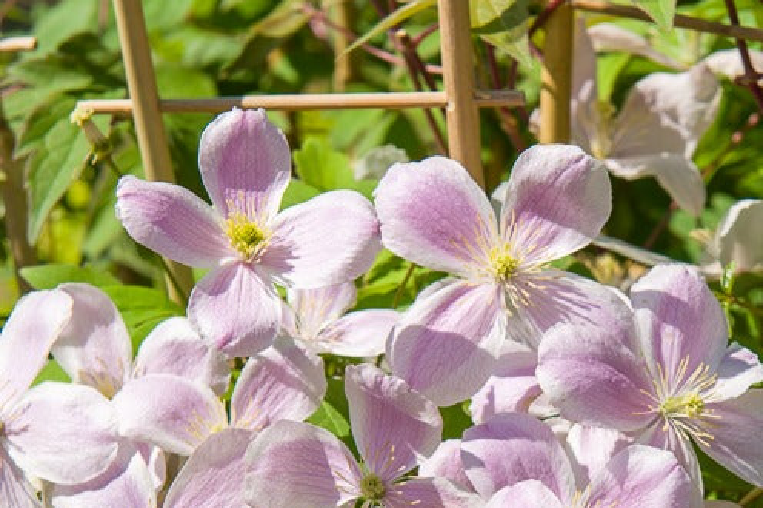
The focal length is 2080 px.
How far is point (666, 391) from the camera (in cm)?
45.5
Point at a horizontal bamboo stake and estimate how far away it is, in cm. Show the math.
Location: (303, 102)
Edge pixels: (73, 111), (522, 96)
Size in pixels = sqrt((522 - 73)^2 + (111 - 96)^2) = 449 px
Real size: about 10.7 cm
Depth = focal length * real size / size in pixels = 2080 * 10.7 / 449 = 49.6 cm
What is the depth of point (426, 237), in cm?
45.3
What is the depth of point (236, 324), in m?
0.448
